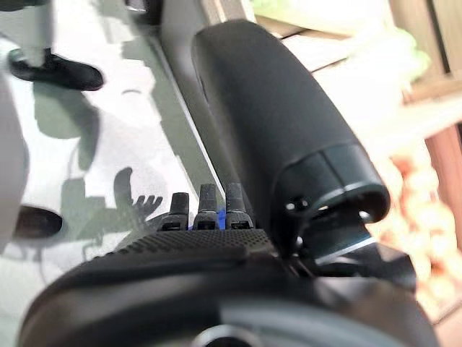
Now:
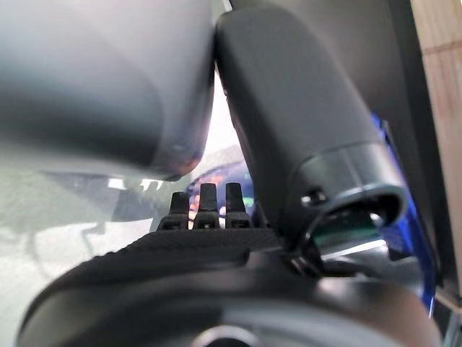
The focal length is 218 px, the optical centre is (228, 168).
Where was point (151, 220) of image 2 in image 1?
hidden
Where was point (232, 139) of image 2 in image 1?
hidden
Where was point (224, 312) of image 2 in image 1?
on the gripper
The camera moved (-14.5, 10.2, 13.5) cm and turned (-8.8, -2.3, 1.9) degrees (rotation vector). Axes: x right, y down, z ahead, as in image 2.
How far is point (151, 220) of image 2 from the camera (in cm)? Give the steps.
In image 1: hidden, so can't triangulate
Estimated depth ~ 43.9 cm
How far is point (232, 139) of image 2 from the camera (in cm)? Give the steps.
In image 1: hidden, so can't triangulate
Estimated depth ~ 53.3 cm
